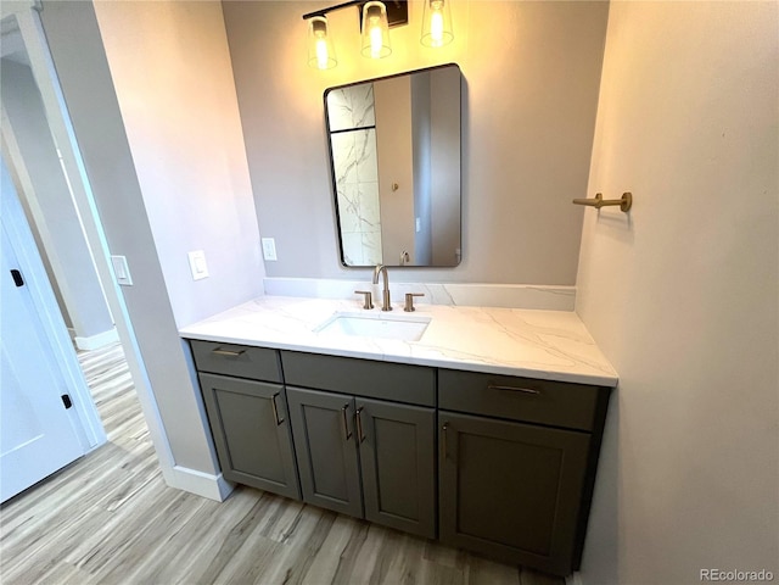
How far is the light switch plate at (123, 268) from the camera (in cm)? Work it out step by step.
Edges: (117, 254), (126, 285)
True span ≈ 13.7 cm
Apparent span = sqrt((126 - 117)^2 + (285 - 254)^2) = 32 px
Focal length ≈ 330 px
Depth = focal length * true span / apparent span = 330 * 13.7 / 32 = 141.3 cm
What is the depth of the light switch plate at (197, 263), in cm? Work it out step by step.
Edges: (195, 250), (201, 279)
True span ≈ 13.1 cm
Apparent span = sqrt((201 - 195)^2 + (279 - 250)^2) = 30 px
Depth = focal length * true span / apparent span = 330 * 13.1 / 30 = 144.1 cm
